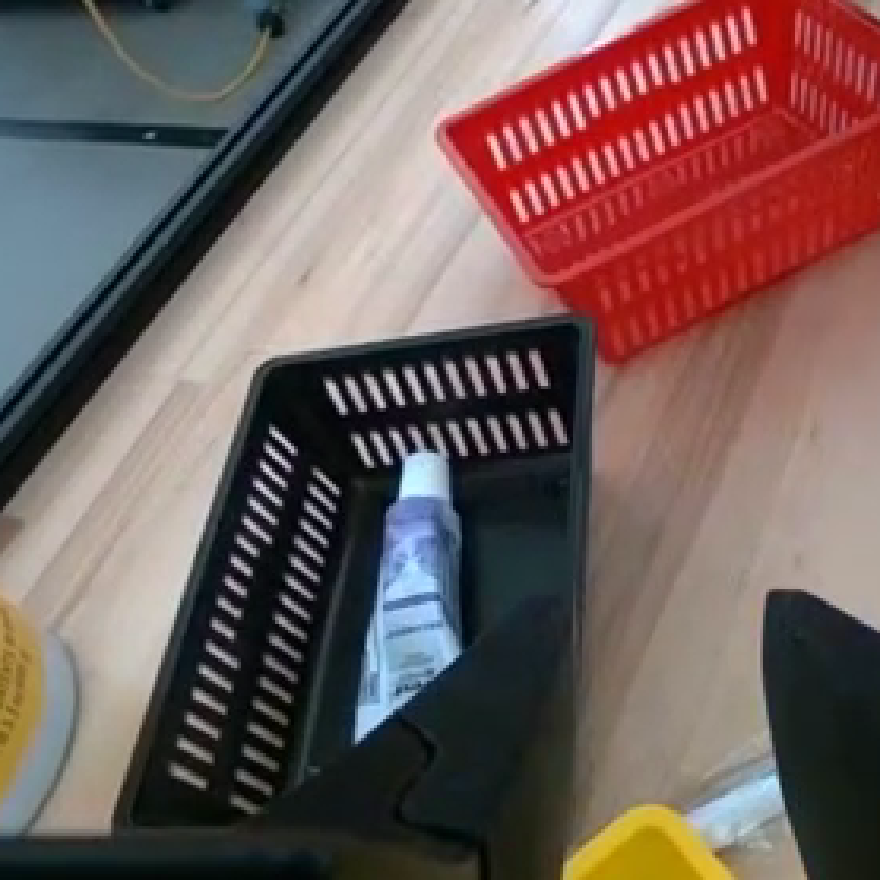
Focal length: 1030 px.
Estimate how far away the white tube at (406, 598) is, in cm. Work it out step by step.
True size ≈ 2.5 cm
Edge pixels: (374, 594), (456, 604)
Size in pixels = √((456 − 374)² + (604 − 594)²) = 83 px
Distance = focal length × true size ÷ size in pixels = 1030 × 2.5 ÷ 83 = 31.0 cm
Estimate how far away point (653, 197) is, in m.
0.41
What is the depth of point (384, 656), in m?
0.30
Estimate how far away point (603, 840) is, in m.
0.21
